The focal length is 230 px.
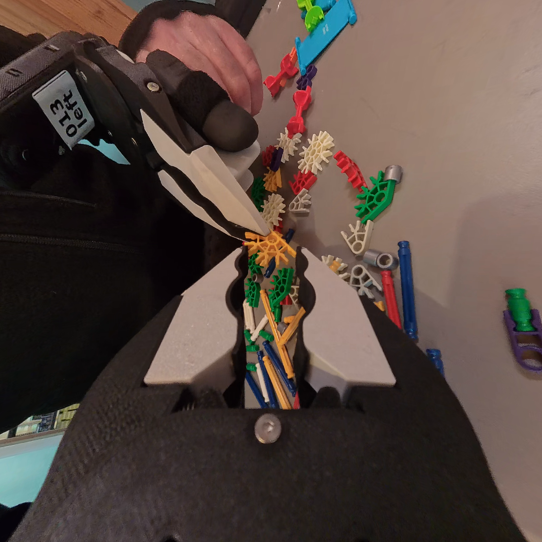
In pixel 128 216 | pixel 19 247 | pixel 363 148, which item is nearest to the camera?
pixel 363 148

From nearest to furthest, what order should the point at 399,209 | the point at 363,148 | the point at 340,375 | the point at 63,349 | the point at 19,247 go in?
the point at 340,375 < the point at 399,209 < the point at 363,148 < the point at 19,247 < the point at 63,349

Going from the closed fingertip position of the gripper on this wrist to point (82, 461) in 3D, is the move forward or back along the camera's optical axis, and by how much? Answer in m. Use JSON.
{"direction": "back", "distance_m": 0.105}

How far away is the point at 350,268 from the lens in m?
0.16

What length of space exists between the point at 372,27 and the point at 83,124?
0.778 feet

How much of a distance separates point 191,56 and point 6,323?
255 mm

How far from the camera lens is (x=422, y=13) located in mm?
153

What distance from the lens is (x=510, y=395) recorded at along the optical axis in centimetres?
9.5

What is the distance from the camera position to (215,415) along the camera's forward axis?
0.05m

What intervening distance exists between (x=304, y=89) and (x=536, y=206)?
0.22 m

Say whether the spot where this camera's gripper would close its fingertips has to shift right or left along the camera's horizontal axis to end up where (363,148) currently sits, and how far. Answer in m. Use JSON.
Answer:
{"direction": "right", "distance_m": 0.069}

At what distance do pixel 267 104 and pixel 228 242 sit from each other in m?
0.19

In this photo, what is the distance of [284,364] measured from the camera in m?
0.19

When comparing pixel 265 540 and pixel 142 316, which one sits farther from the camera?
pixel 142 316

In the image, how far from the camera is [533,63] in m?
0.11

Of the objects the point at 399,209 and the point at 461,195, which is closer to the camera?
the point at 461,195

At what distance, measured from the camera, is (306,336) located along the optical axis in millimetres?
75

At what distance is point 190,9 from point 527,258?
0.24 meters

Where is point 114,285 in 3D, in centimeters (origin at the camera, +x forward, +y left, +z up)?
(24.8, 17.1, -1.6)

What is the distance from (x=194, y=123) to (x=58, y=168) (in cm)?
19.4

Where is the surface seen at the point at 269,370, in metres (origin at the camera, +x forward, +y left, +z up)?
(0.202, 0.001, -0.088)

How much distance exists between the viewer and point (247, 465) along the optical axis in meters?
0.04

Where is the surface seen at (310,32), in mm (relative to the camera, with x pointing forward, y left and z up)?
(241, -42, 252)

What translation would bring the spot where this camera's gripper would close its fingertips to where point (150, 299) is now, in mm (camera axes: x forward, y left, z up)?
(123, 147, -50)

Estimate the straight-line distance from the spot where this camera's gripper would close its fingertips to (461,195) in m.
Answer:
0.11

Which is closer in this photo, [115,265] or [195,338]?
[195,338]

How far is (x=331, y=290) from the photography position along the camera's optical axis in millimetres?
96
